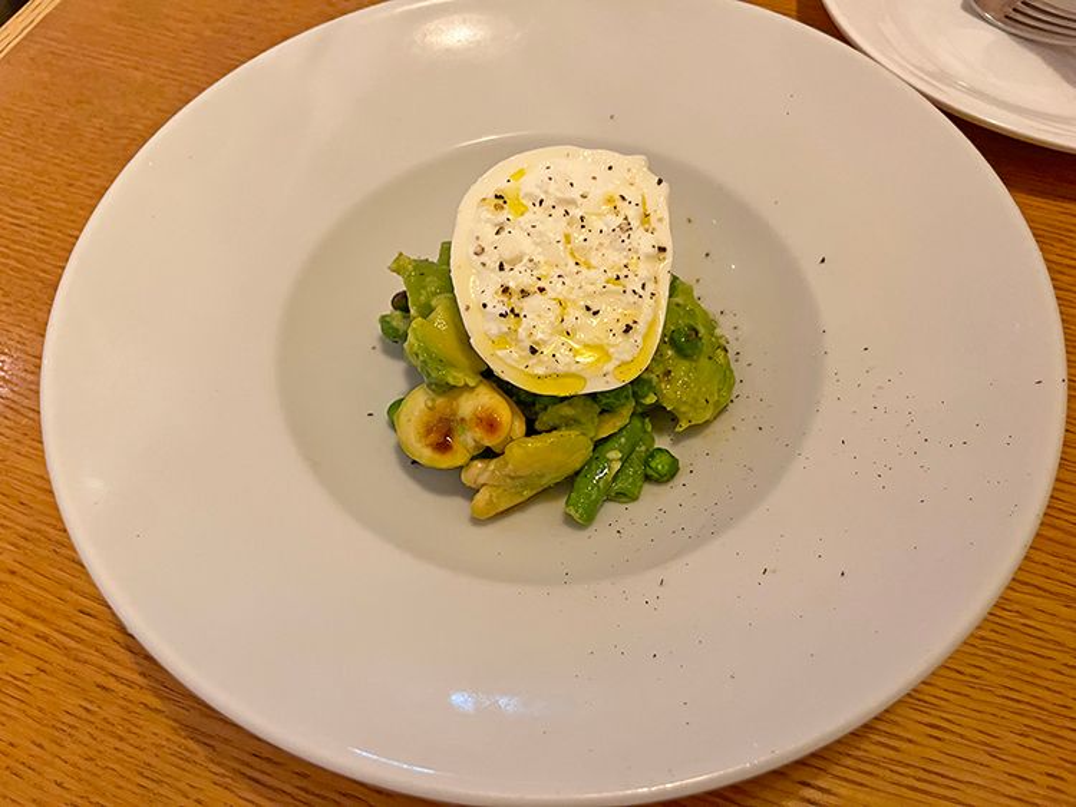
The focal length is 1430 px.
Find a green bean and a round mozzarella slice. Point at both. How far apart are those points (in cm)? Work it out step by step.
Green bean: at (601, 470), depth: about 41.7 cm
Round mozzarella slice: at (564, 267), depth: about 40.1 cm
Offset in the image plane: about 5.9 cm
Depth offset = 41.7 - 40.1 = 1.6 cm
Total distance = sqrt(offset in the image plane^2 + depth offset^2) = sqrt(5.9^2 + 1.6^2) = 6.1 cm
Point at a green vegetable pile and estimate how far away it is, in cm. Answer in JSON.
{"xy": [534, 423], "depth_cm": 42.2}
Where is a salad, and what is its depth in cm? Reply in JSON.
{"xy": [554, 336], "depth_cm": 39.9}
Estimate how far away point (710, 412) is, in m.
0.427
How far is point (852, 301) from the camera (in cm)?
40.9
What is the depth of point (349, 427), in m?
0.435
